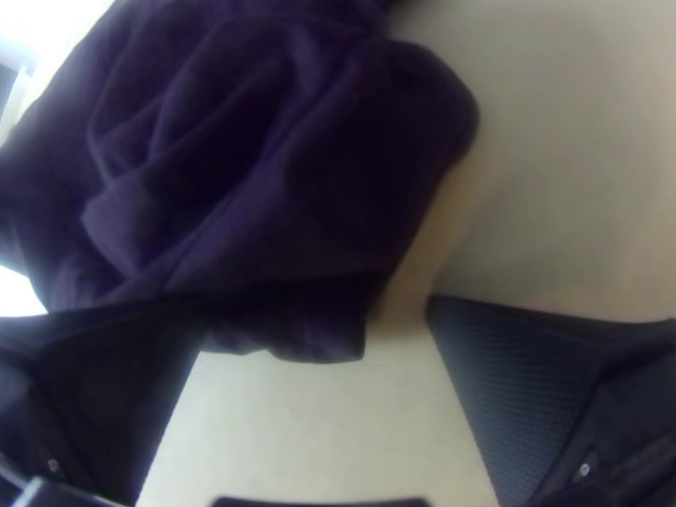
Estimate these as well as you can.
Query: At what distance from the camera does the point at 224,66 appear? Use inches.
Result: 4 in
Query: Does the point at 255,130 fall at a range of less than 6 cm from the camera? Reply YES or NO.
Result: NO
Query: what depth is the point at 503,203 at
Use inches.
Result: 4 in
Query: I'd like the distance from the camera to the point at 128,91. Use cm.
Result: 15 cm
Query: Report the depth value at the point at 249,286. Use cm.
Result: 11 cm
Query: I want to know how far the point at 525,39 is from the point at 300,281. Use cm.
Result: 13 cm
